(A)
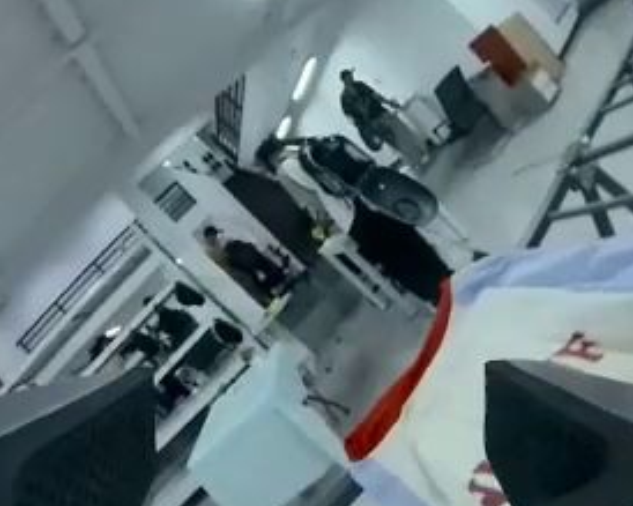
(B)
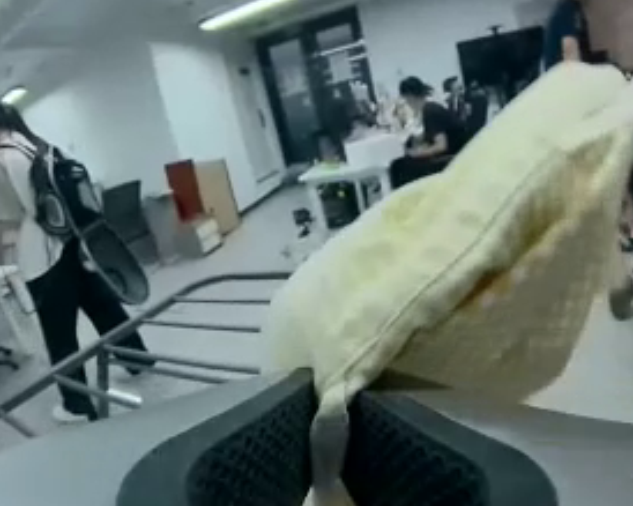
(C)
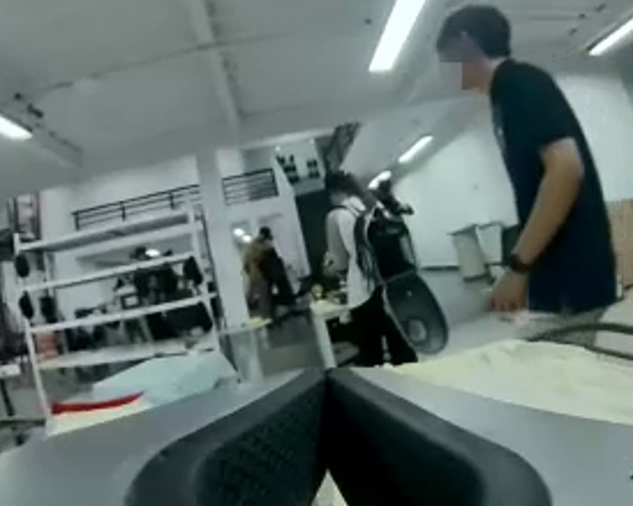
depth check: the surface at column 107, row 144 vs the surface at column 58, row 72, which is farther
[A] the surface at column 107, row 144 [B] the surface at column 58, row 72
A
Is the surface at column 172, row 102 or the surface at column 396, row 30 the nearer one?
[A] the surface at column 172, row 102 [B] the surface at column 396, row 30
B
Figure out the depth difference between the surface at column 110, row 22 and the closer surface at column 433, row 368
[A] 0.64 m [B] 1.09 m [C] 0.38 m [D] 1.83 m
B
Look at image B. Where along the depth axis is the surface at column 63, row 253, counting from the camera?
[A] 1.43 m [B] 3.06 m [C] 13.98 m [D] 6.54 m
A
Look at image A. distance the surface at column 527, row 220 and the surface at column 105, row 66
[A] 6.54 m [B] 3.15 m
B
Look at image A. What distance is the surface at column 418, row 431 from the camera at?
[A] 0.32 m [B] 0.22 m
A
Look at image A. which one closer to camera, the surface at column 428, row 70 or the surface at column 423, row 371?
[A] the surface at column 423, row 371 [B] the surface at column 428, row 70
A
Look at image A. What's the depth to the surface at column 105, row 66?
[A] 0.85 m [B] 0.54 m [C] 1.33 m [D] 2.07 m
D
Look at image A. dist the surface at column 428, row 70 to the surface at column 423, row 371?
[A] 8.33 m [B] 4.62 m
B
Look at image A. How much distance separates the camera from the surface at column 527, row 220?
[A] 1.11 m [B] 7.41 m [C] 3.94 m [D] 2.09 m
D
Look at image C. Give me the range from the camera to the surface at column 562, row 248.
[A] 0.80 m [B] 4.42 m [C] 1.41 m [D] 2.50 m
A
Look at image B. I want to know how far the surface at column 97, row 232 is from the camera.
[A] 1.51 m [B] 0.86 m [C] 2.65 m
A
